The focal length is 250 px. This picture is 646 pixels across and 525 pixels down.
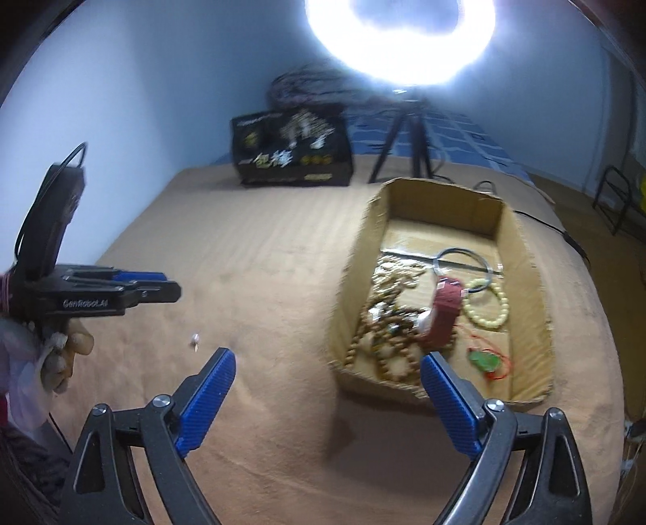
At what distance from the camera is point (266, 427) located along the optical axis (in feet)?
0.632

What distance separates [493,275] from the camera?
25.4cm

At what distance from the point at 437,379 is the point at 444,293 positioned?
0.335ft

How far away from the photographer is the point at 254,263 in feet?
1.079

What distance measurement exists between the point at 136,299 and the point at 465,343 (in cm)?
29.0

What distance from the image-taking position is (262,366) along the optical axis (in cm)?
23.2

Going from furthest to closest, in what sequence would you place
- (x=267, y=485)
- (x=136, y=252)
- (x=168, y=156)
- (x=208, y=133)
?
(x=208, y=133) > (x=168, y=156) > (x=136, y=252) > (x=267, y=485)

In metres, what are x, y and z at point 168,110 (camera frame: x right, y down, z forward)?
(-0.465, -0.505, 0.499)

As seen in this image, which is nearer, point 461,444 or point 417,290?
point 461,444

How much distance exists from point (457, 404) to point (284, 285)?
0.813ft

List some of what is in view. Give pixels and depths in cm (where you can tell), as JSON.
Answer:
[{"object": "pale yellow bead bracelet", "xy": [486, 306]}, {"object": "red cord", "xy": [509, 365]}, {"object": "thin metal ring", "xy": [464, 265]}, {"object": "dark red band", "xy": [446, 310]}, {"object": "open cardboard box", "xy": [521, 259], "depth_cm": 21.0}, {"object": "glaring ring light", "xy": [400, 36]}]

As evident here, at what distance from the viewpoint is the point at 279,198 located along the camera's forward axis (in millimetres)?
433

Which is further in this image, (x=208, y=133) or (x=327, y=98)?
(x=327, y=98)

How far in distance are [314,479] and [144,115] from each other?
82.8 cm

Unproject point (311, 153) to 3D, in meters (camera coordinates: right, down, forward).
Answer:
(-0.024, -0.228, 0.404)

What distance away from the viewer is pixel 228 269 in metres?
0.330

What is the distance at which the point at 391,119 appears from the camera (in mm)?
773

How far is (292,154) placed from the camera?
41.2cm
